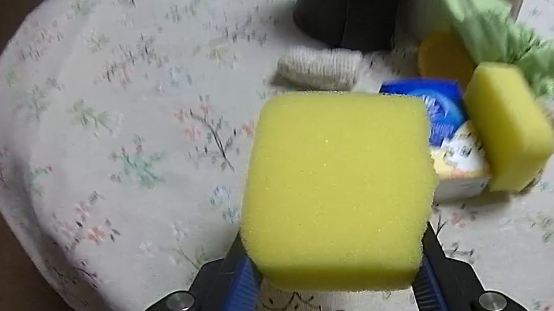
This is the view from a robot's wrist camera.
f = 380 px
(1) If a flashlight at the blue-and-white packet located at (438, 111) were aimed straight at the yellow sponge located at (337, 190), which way across the photo would its beam point, left or right?
Solution: left
(2) If I put my fingers on the right side of the yellow sponge located at (337, 190), from the camera's view, are they between the yellow sponge located at (337, 190) and the blue-and-white packet located at (438, 111)?
Solution: yes
(3) At a constant speed, which of the blue-and-white packet located at (438, 111) or the yellow sponge located at (337, 190) would the camera reach later if heading straight for it?
Solution: the blue-and-white packet
(4) Would the yellow sponge located at (337, 190) need a longer hook than the blue-and-white packet located at (438, 111) to pull it in to the camera?
Solution: no
